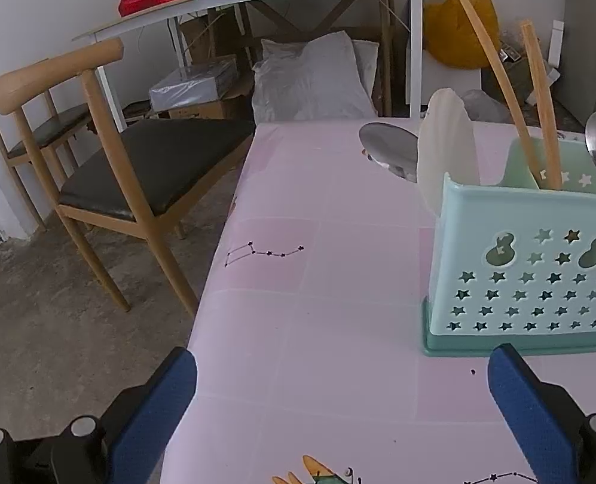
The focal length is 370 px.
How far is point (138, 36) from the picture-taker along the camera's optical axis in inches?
68.03

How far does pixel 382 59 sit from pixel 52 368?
68.45 inches

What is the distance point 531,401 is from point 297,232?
0.306 m

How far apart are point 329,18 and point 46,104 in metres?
1.440

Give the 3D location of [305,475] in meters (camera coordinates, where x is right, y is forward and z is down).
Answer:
(0.000, 0.194, 0.144)

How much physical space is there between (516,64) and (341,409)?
1.910 m

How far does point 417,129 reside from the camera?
508mm

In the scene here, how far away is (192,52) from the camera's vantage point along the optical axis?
5.561 feet

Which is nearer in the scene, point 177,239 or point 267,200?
point 267,200

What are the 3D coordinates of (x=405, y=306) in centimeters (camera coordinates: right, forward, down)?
(8.5, 28.1, 5.1)

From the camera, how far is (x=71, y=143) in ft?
4.969

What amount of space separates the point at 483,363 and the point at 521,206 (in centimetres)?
13.4

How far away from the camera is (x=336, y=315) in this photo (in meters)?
0.285

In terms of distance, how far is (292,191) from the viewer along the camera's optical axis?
0.425 m

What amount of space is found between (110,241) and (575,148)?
1.386 metres

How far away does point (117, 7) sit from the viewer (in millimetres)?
1648

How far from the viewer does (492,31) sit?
54.76 inches

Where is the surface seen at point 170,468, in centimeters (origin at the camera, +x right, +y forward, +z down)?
(-9.2, 20.6, 15.2)

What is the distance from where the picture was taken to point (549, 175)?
0.457ft

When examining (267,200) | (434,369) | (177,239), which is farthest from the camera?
(177,239)

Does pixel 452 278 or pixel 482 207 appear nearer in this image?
pixel 482 207

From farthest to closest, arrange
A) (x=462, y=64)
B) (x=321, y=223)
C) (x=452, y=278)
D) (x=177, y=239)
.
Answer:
(x=462, y=64) > (x=177, y=239) > (x=321, y=223) > (x=452, y=278)

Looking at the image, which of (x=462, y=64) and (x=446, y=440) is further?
(x=462, y=64)
